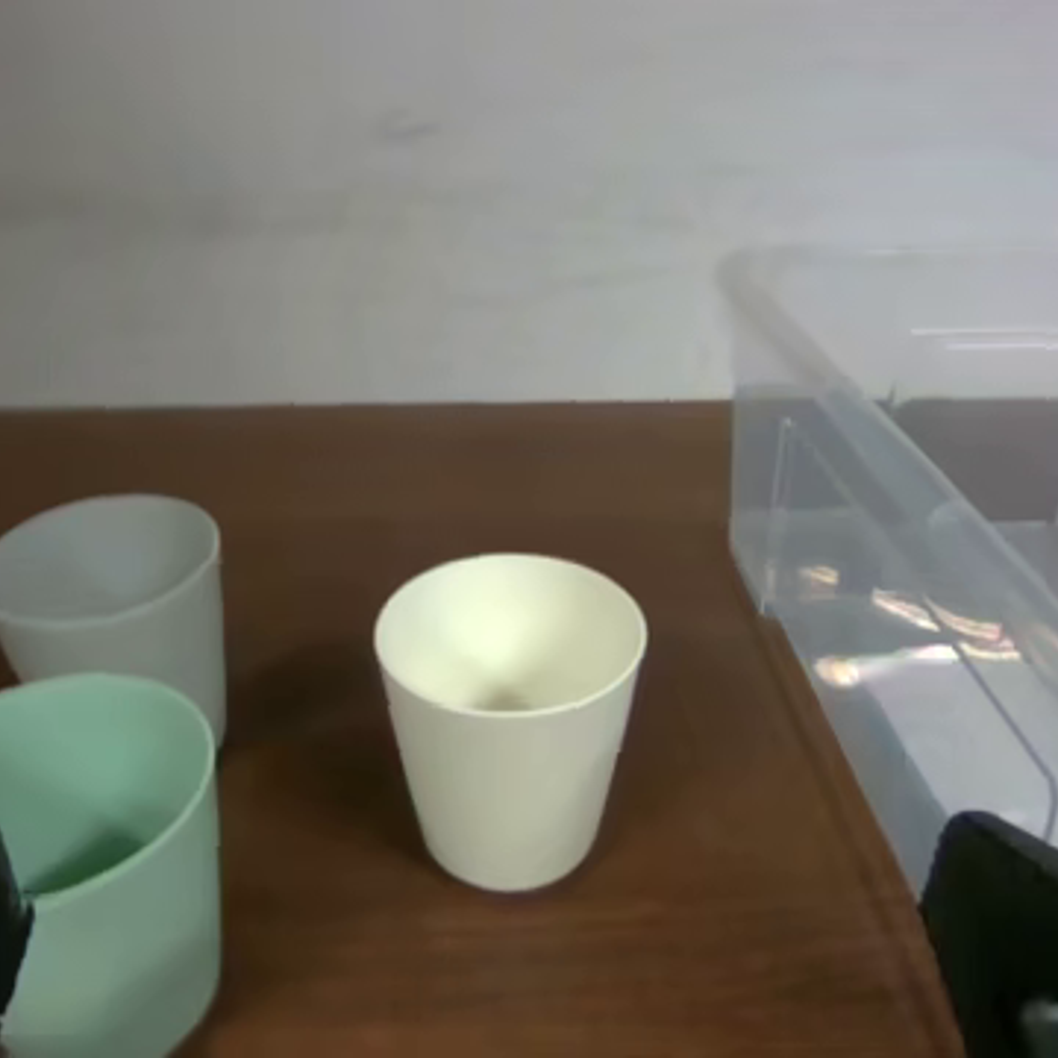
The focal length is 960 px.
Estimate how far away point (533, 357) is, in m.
0.613
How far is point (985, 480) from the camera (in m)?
0.457
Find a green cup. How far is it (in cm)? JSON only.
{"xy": [48, 865], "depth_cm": 27.0}
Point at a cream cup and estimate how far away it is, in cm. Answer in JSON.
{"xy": [506, 721], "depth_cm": 24.2}
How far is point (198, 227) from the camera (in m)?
0.572
